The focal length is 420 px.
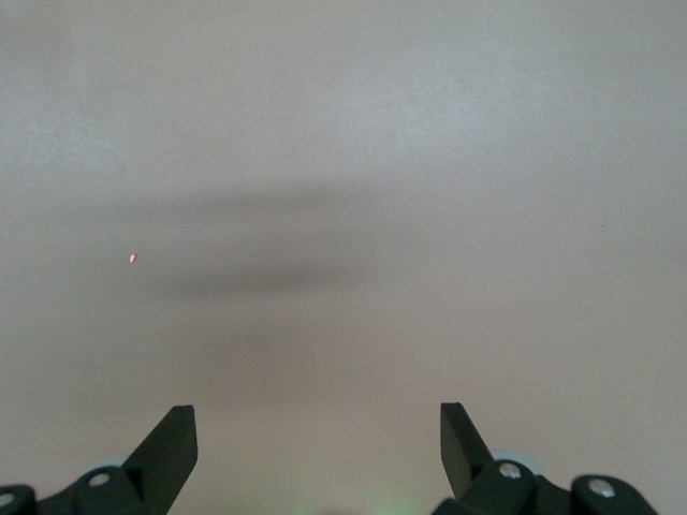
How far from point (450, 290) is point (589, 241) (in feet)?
0.653

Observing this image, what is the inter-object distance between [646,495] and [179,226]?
33.07 inches

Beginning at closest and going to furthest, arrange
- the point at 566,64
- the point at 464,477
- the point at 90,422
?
the point at 464,477 → the point at 566,64 → the point at 90,422

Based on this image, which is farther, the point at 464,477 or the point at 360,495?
the point at 360,495

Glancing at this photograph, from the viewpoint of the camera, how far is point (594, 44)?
50.1 centimetres

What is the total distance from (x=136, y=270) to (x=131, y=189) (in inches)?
4.64

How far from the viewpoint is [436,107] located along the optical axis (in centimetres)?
52.7

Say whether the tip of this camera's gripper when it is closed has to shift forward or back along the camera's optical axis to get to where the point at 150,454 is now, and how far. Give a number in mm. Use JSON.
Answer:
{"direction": "back", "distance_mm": 48}

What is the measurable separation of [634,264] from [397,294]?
33.0cm

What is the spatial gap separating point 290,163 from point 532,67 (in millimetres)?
328

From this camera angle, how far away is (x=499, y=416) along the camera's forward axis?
0.640m

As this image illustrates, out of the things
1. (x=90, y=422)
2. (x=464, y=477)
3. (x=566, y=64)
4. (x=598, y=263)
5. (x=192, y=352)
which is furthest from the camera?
(x=90, y=422)

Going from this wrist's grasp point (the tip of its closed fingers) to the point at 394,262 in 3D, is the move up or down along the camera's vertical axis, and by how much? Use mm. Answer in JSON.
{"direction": "up", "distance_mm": 55}

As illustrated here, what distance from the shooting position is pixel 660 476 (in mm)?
656

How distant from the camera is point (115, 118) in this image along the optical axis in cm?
54.6

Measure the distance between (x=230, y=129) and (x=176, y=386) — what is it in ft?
1.318

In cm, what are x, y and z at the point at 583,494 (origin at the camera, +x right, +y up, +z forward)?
(5.4, -5.4, 9.4)

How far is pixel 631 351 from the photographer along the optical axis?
603 mm

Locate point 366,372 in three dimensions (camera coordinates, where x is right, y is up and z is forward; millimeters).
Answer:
(31, -172, 629)

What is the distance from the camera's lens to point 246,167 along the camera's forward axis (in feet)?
1.824

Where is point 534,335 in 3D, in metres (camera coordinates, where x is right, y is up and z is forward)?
(0.274, -0.111, 0.603)

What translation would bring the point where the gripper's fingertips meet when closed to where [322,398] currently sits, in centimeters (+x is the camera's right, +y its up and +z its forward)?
(-2.6, -15.7, 48.0)

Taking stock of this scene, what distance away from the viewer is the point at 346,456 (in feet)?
2.198

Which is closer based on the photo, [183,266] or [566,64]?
[566,64]

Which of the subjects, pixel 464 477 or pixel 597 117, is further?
pixel 597 117

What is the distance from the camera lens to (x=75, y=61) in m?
0.529

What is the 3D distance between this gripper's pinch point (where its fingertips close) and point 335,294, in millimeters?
434
